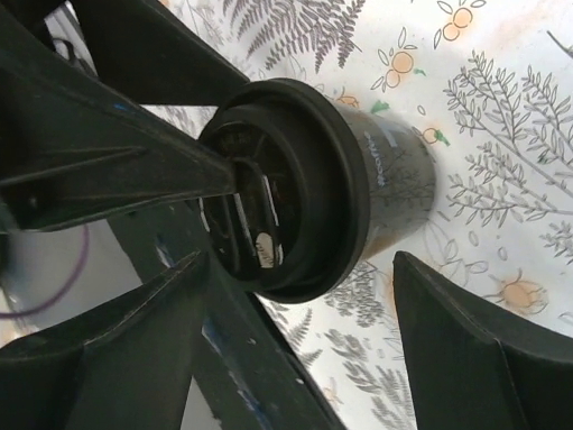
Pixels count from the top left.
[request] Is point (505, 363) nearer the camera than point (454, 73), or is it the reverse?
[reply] Point (505, 363).
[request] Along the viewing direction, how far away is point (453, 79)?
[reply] I'd say 8.5 in.
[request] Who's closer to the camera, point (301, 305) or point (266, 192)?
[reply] Point (266, 192) is closest.
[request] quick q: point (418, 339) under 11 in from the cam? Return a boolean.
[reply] true
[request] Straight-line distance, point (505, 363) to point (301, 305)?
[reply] That's roughly 9.6 in.
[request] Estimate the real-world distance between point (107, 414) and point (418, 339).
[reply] Looks like 3.1 in.
